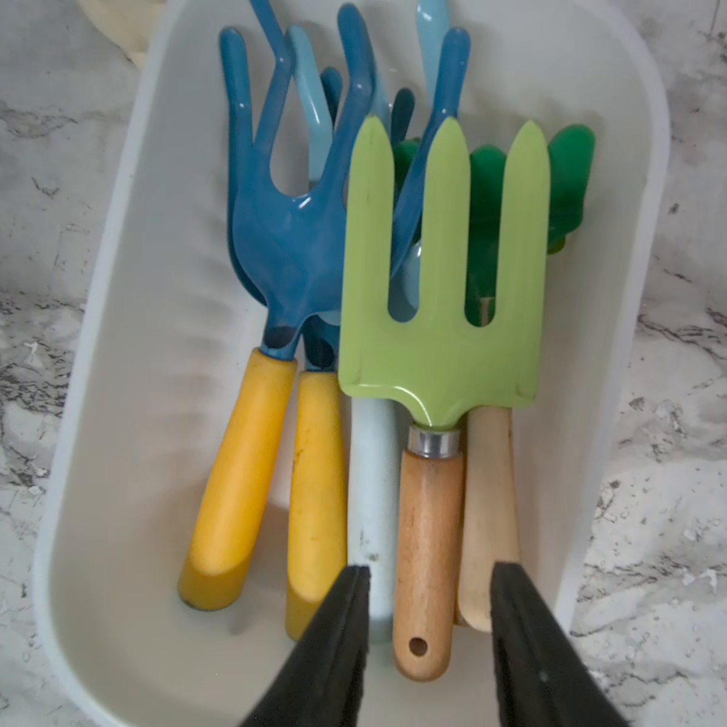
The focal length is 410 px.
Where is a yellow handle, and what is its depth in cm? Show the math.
Location: (233, 503)
Endpoints: (203, 609), (274, 359)
Apparent size = √((274 − 203)² + (609 − 359)²) = 260 px
Real size ≈ 8.9 cm
Distance = focal length × real size ÷ apparent size = 410 × 8.9 ÷ 260 = 14.0 cm
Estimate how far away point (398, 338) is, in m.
0.122
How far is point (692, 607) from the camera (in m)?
0.185
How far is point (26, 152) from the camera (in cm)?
19.1
